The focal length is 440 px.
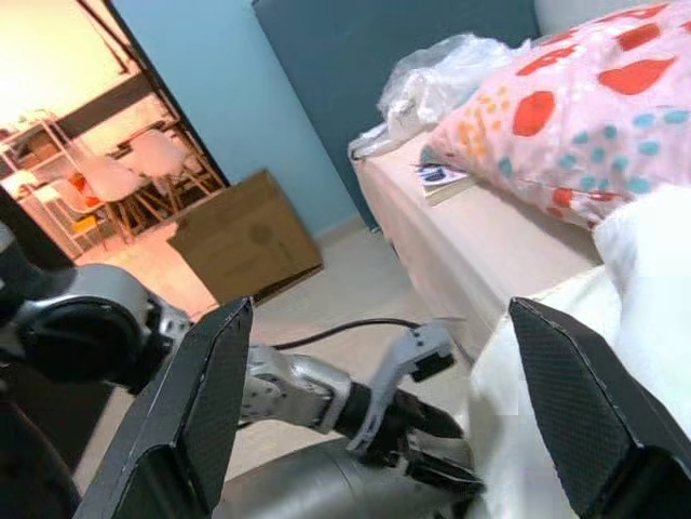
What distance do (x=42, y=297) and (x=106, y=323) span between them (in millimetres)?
39

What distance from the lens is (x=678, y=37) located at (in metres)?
0.45

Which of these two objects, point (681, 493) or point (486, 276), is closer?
point (681, 493)

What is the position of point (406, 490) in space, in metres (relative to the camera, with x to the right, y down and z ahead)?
(0.050, 0.191, 0.351)

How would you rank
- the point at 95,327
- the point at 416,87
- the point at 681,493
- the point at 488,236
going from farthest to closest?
the point at 416,87, the point at 488,236, the point at 95,327, the point at 681,493

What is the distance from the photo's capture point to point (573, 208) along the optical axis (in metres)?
0.44

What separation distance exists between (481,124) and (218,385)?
59.5cm

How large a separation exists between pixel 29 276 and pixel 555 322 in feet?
0.98

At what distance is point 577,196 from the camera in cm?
43.4

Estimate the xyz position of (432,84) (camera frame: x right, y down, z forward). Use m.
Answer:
(0.197, -0.379, 0.974)

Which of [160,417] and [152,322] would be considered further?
[152,322]

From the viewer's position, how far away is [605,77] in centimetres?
45.2

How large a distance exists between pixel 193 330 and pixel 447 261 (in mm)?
648

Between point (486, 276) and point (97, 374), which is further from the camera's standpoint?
point (486, 276)

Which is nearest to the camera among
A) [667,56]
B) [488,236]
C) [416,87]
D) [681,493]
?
[681,493]

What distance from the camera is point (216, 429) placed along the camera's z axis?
0.261 ft

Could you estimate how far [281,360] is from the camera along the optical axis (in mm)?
358

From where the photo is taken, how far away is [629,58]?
45.8 centimetres

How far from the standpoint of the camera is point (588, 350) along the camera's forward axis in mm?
82

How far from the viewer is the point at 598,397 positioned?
2.94 inches

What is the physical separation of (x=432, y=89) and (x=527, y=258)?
1.874ft

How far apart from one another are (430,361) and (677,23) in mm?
466

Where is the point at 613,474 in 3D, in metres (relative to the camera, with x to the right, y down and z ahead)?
(0.045, 0.036, 0.072)
